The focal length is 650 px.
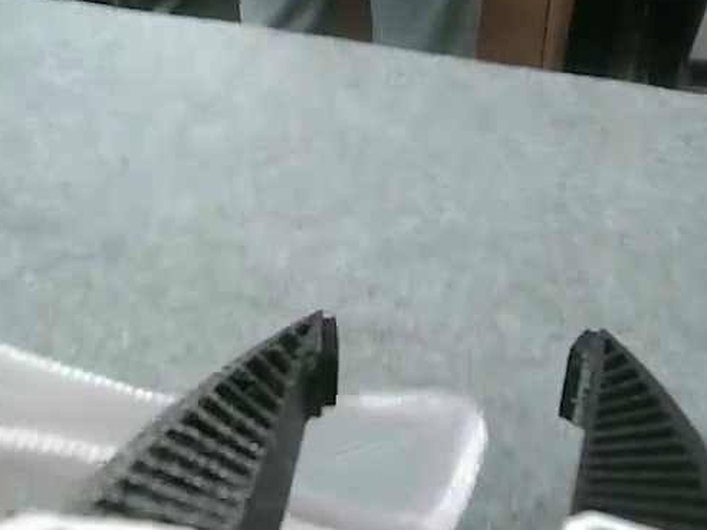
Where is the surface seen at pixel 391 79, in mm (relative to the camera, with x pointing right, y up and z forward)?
(28, 136, 472)

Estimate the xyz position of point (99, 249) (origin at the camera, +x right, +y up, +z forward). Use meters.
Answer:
(-0.151, 0.010, 0.394)

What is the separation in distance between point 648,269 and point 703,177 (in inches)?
3.33

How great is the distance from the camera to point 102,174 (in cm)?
43.3

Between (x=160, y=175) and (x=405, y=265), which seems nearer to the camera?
(x=405, y=265)

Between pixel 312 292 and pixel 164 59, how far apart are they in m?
0.262

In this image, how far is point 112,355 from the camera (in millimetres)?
348

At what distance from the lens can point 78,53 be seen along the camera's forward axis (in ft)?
1.724

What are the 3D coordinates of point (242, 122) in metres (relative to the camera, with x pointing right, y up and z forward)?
(-0.078, 0.100, 0.455)

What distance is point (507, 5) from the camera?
4.165 feet

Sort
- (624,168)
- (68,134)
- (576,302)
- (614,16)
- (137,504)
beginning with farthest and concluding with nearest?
(614,16)
(68,134)
(624,168)
(576,302)
(137,504)

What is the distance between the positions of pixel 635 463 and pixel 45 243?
0.382 metres

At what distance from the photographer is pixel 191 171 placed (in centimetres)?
42.8

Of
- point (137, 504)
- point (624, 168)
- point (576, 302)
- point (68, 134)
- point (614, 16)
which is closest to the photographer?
point (137, 504)

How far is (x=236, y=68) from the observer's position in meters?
0.495

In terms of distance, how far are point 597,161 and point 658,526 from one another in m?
0.352

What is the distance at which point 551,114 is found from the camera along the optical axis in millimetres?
435

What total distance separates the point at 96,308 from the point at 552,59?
1202mm

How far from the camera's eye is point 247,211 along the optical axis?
40.2 centimetres

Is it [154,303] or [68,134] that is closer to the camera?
[154,303]

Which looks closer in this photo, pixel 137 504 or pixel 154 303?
pixel 137 504

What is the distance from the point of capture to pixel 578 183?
39.4 cm

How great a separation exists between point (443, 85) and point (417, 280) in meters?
0.174
